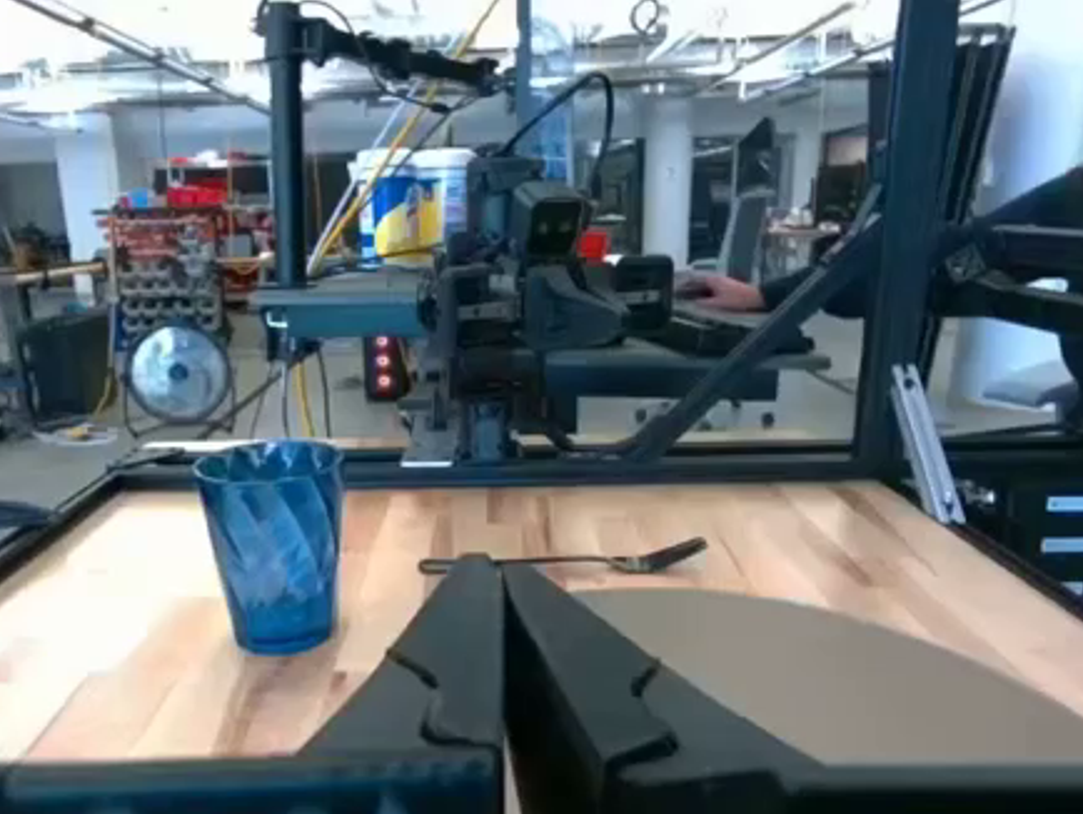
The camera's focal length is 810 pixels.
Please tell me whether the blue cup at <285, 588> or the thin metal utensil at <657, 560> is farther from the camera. thin metal utensil
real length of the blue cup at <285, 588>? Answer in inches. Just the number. 4.1
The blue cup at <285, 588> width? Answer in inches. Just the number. 2.3
